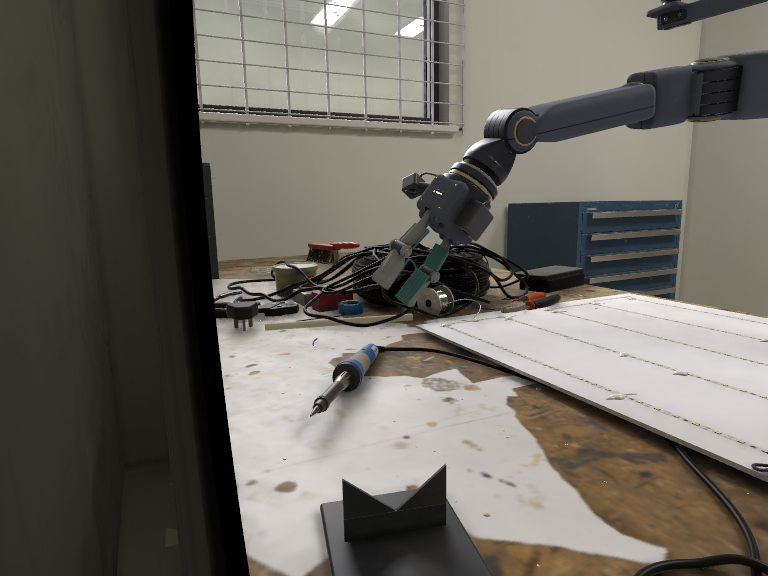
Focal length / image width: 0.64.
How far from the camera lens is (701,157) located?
3.021m

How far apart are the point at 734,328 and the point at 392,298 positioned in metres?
0.507

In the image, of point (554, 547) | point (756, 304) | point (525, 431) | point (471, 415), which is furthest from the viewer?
point (756, 304)

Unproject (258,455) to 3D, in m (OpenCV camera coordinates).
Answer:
(-0.098, 0.131, 0.386)

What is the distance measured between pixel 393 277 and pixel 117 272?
158.4 cm

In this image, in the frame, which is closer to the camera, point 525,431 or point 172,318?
point 172,318

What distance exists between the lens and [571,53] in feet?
8.393

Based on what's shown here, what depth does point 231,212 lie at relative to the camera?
6.381 ft

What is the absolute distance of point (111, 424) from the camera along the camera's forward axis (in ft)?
5.273

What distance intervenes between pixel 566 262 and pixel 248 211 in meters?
1.376

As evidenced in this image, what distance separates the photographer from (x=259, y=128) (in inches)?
76.54

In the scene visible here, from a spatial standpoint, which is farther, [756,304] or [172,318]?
[756,304]

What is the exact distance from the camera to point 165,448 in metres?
1.969

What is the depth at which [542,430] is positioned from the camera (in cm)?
41.7

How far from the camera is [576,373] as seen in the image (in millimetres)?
516

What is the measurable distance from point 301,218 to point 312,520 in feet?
6.044

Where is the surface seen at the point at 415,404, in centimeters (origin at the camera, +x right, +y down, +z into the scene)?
(3.0, 11.2, 47.6)

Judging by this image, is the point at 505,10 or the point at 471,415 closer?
the point at 471,415

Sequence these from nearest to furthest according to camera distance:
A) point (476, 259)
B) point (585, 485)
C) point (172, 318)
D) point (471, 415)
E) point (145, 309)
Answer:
point (172, 318)
point (585, 485)
point (471, 415)
point (476, 259)
point (145, 309)

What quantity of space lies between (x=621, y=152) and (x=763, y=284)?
108.4 cm

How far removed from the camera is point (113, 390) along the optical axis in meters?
1.789

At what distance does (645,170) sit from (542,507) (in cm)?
309.9

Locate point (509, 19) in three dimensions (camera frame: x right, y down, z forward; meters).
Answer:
(0.601, -1.285, 2.366)
